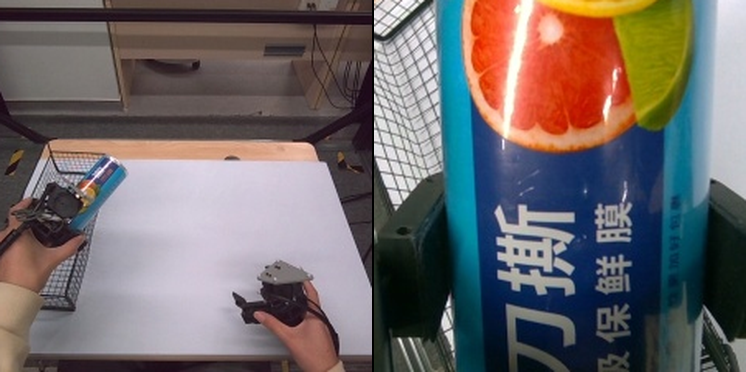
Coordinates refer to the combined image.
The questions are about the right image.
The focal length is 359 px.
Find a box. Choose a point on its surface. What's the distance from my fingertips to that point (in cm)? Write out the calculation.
Where the fingertips would meet: pixel (560, 198), depth ≈ 11.4 cm
Box: pixel (577, 224), depth ≈ 6.2 cm
Forward = object depth − fingertip depth = 6.2 − 11.4 = -5.2 cm
Right of the fingertips ≈ -0.1 cm
Down from the fingertips ≈ 0.1 cm
Straight-line distance = √(forward² + right² + down²) = √((-5.2)² + (-0.1)² + 0.1²) = 5.2 cm
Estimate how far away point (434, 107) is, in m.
0.32
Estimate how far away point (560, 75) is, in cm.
5.9
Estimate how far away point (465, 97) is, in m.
0.07
